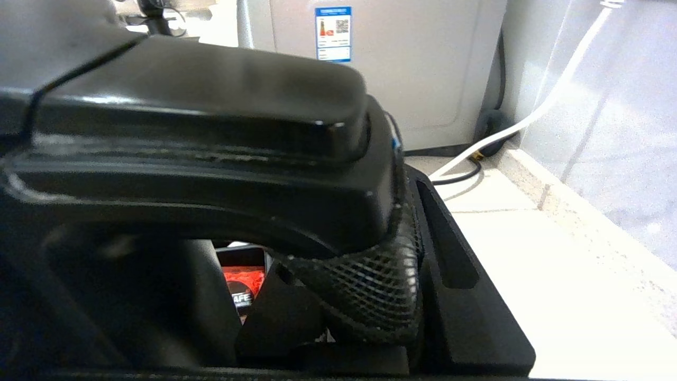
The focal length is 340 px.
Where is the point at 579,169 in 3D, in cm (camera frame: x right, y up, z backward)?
(30.8, 3.2, -43.2)

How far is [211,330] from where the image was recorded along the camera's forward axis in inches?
3.72

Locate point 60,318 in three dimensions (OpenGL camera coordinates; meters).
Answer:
(-0.051, -0.022, -0.061)

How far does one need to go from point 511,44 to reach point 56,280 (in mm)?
583

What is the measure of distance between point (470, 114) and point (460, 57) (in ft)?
0.300

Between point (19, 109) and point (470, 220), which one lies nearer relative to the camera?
point (19, 109)

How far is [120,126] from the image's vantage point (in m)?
0.050

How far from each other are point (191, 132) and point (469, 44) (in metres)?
0.507

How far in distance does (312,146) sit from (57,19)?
0.055m

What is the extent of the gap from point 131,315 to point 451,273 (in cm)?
7.1

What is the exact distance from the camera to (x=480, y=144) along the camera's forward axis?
0.510 m

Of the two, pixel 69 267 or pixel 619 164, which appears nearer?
pixel 69 267

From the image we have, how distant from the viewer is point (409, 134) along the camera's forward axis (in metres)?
0.528

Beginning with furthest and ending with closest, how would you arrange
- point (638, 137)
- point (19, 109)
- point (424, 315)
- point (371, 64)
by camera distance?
point (371, 64), point (638, 137), point (424, 315), point (19, 109)

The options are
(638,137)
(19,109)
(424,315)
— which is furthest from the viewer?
(638,137)

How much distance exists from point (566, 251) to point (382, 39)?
357mm

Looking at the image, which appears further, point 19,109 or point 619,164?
point 619,164

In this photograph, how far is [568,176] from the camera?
1.476 ft

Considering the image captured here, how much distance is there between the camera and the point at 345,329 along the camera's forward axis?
0.067 metres

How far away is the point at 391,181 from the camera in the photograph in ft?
0.200

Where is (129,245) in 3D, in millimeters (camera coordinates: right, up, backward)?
(-41, -10, -66)

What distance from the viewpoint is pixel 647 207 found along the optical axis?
0.358 meters

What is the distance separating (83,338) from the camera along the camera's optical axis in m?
0.064
